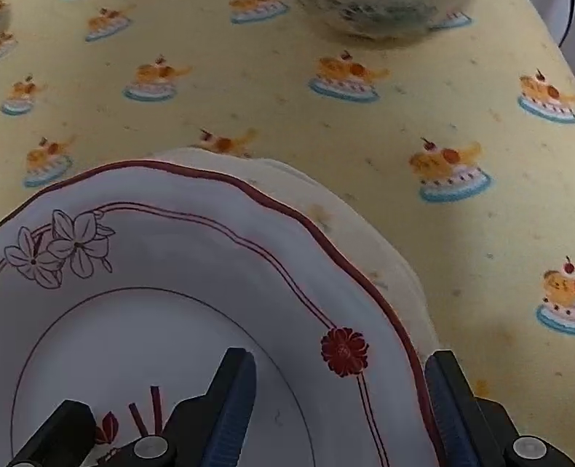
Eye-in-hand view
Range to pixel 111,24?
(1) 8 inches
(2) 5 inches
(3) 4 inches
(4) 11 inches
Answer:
(4) 11 inches
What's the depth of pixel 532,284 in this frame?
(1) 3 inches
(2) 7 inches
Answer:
(2) 7 inches
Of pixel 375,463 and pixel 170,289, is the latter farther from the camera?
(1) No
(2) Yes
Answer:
(2) Yes
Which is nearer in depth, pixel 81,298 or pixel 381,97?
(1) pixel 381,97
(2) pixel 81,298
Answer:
(2) pixel 81,298
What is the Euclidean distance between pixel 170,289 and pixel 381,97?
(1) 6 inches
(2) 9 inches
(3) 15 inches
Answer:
(1) 6 inches
